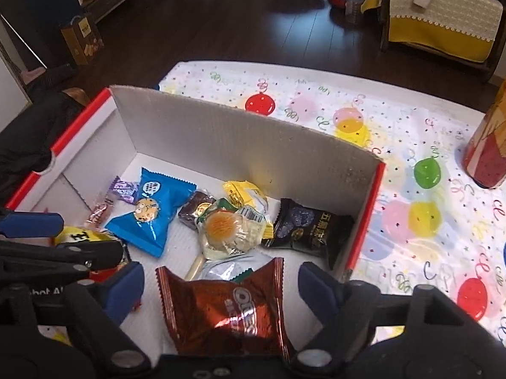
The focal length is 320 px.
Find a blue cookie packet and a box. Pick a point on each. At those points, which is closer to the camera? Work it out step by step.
Blue cookie packet: pixel (161, 193), depth ≈ 31.9 cm
Box: pixel (83, 39), depth ≈ 183.4 cm
Depths: 31.9 < 183.4
Closer: blue cookie packet
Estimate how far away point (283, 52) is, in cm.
173.3
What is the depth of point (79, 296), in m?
0.081
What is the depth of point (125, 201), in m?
0.352
